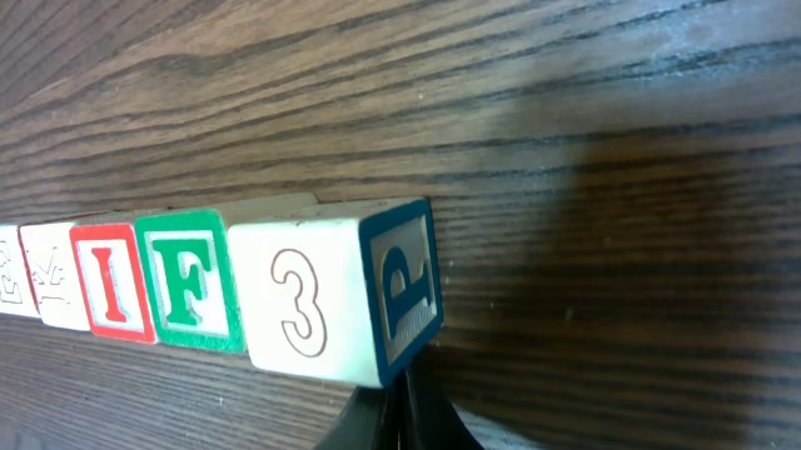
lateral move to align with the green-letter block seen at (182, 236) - 44 millimeters to the left
